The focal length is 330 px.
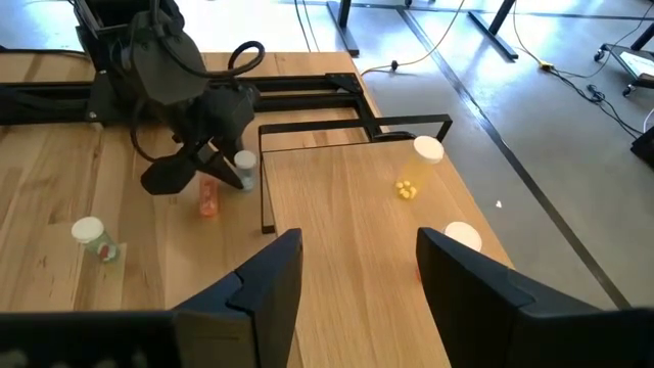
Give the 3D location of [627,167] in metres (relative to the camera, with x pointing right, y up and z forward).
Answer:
(1.860, 0.107, 2.072)

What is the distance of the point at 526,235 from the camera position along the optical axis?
63.34 inches

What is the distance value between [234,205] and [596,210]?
2075 mm

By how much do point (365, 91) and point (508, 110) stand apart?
6.497 feet

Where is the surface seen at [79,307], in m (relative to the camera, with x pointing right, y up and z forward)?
(-0.267, -0.129, 0.343)

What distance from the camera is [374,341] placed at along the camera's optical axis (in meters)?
0.23

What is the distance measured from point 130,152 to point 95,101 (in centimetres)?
9.8

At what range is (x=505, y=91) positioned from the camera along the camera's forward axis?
2388 millimetres

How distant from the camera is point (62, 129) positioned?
478mm

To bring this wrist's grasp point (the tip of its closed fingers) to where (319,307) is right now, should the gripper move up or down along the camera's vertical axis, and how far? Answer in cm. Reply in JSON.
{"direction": "down", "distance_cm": 7.1}

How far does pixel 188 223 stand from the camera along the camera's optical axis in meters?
0.42

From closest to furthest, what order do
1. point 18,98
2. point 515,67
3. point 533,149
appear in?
point 18,98 → point 533,149 → point 515,67

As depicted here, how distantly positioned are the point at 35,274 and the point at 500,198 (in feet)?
5.99

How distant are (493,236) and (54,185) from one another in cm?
52.3

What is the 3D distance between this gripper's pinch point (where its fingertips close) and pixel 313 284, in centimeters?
15.4

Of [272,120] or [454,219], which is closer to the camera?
[454,219]

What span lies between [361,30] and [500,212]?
173.2 centimetres

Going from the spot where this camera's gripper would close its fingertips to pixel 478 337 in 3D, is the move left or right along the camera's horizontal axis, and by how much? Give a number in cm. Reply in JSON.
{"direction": "right", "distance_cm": 2.1}

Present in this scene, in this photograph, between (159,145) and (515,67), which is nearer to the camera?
(159,145)

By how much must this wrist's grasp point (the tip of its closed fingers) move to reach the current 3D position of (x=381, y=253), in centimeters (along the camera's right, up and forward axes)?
(2.9, -3.9, 16.7)

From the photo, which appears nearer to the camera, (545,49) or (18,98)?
(18,98)

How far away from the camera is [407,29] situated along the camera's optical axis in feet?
8.90

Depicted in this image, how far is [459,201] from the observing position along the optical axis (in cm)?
32.4

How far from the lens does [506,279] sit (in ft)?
0.23

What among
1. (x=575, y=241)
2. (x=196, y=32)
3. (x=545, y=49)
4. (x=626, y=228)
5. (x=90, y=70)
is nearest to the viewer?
(x=90, y=70)

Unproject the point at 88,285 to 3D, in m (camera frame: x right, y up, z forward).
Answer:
(-0.268, -0.111, 0.356)

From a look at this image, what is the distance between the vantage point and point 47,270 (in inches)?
14.12
